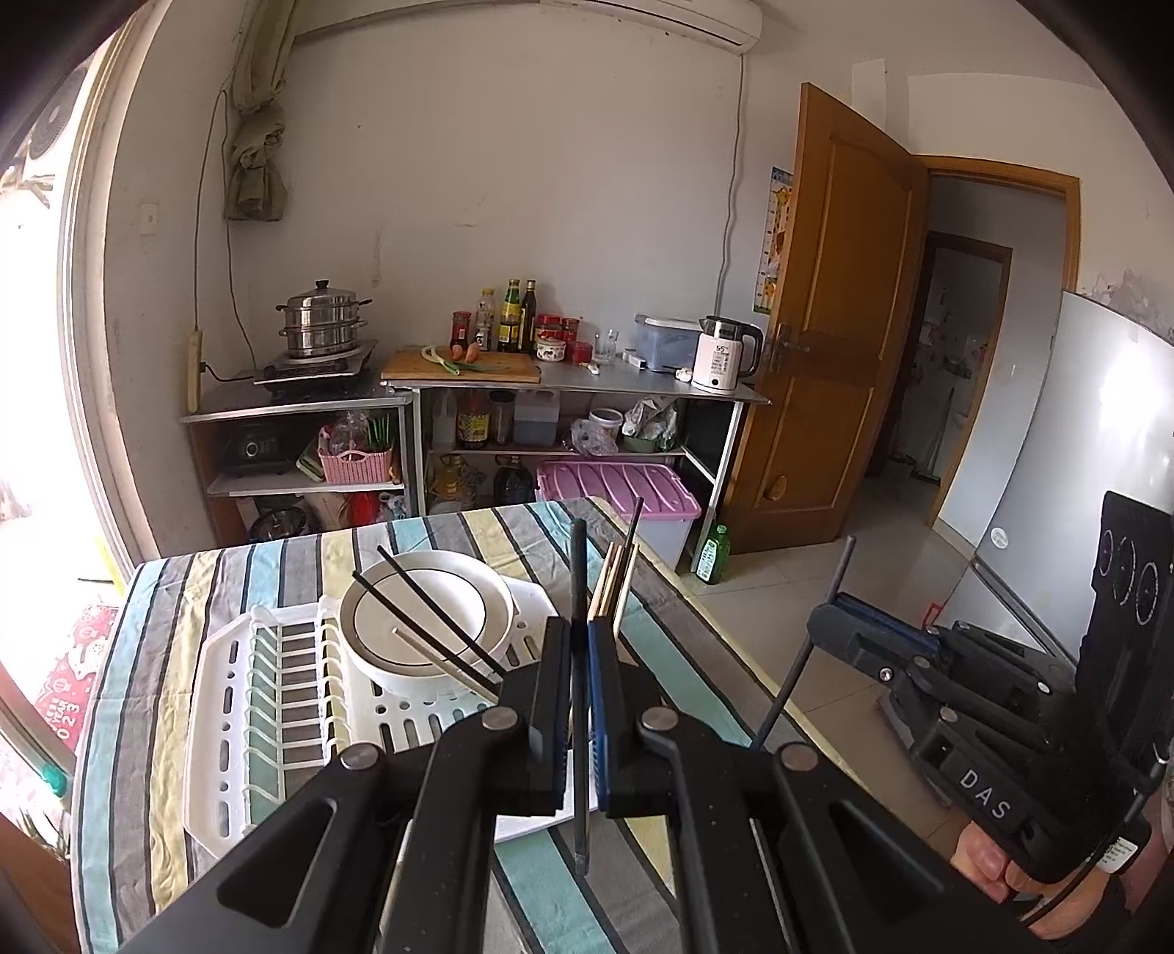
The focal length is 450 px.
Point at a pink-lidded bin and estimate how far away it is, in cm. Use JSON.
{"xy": [670, 511], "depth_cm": 148.5}
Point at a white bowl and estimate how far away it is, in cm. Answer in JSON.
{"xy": [475, 594], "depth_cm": 39.5}
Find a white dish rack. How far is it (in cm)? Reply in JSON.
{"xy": [279, 700], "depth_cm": 32.2}
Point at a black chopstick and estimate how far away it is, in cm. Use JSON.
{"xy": [430, 607], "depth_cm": 39.2}
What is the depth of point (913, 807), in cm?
84.5
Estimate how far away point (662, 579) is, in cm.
56.9
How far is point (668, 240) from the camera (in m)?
1.47
